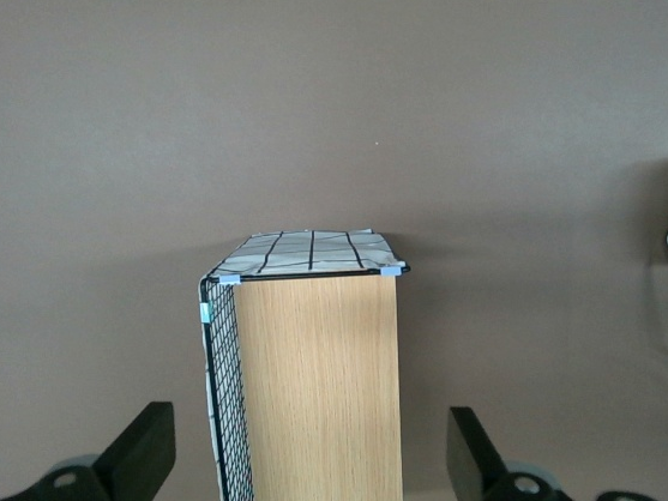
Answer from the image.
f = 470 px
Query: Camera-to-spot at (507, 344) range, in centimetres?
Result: 60.0 centimeters
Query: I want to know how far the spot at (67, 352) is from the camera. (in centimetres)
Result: 58.9 centimeters
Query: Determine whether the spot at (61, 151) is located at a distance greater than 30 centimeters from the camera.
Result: yes
